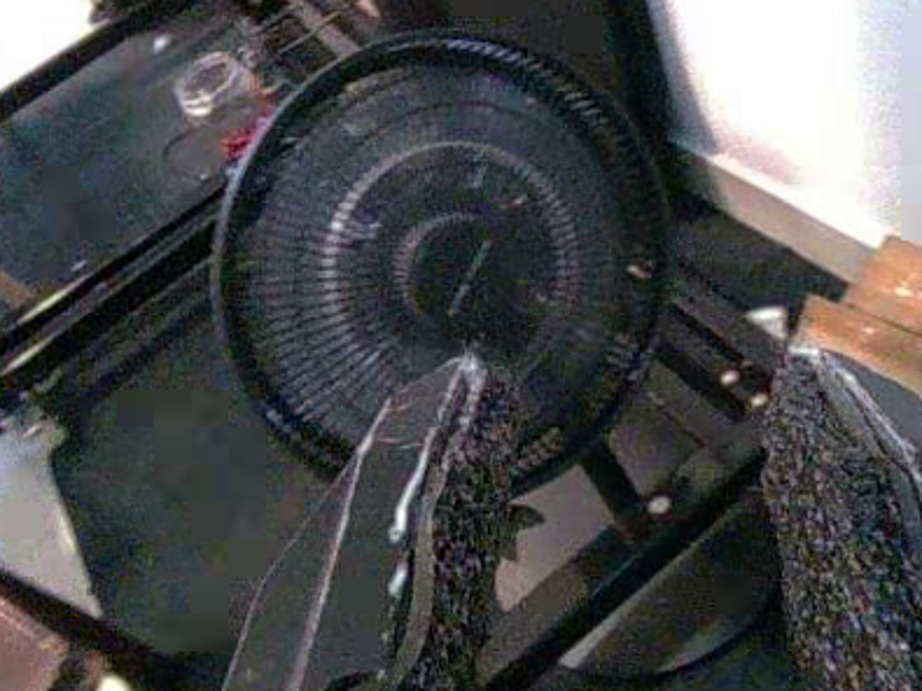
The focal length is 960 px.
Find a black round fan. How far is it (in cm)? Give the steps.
Position in the image: (446, 197)
Endpoints: (217, 235), (663, 278)
Size in pixels = √((663 - 217)² + (278 - 235)²) = 448 px
Physical size ≈ 32.9 cm
Distance = focal length · physical size / size in pixels = 960 · 32.9 / 448 = 70.5 cm
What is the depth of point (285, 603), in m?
0.075
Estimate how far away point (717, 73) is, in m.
1.048
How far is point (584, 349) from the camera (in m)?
0.735
